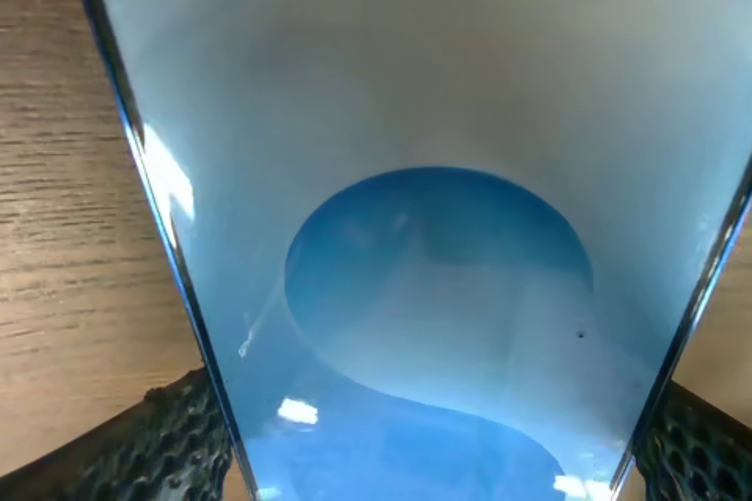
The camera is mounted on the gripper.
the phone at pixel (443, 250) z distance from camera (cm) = 7.0
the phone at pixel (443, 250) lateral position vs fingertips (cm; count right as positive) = 0.1
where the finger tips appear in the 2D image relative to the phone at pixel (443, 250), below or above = below
